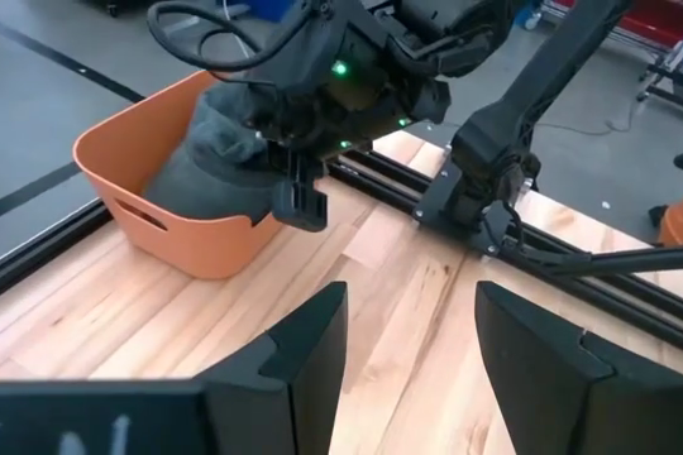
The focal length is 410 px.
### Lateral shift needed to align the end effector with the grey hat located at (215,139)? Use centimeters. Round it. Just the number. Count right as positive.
-17

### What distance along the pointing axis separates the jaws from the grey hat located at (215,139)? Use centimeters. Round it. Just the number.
31

